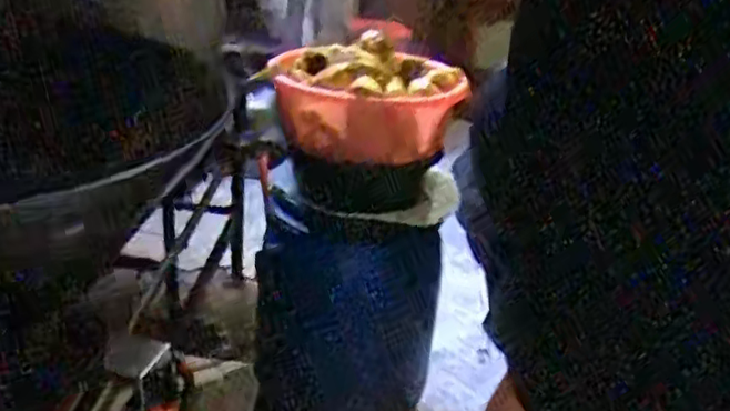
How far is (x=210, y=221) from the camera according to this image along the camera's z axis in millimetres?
2066

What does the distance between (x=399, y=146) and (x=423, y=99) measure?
0.319ft

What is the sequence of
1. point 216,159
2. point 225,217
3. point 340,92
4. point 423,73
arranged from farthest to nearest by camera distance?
1. point 225,217
2. point 216,159
3. point 423,73
4. point 340,92

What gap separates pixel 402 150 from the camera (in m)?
1.40

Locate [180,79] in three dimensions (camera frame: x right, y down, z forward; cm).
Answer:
(-17.3, -11.8, 69.3)

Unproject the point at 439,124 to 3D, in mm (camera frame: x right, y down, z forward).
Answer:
(144, -155, 1422)

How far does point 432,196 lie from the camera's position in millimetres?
1515

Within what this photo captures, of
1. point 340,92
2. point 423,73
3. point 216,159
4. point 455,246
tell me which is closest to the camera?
point 340,92

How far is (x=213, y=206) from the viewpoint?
2.04 metres

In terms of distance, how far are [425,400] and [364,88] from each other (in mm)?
917

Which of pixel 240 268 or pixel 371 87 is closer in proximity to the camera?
pixel 371 87

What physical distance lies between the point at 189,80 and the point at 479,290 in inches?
72.86

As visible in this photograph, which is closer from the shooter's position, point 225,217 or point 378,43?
point 378,43

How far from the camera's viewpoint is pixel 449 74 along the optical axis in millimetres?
1459

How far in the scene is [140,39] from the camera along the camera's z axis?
568mm

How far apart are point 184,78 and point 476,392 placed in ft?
4.66

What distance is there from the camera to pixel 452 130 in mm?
1400

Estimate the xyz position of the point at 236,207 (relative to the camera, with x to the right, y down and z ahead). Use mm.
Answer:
(-373, 5, 2153)

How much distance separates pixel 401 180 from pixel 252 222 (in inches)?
36.46

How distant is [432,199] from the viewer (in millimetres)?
1514

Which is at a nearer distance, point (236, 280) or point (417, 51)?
point (417, 51)

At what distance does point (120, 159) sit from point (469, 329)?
1575 mm

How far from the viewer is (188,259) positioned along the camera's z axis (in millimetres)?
2063
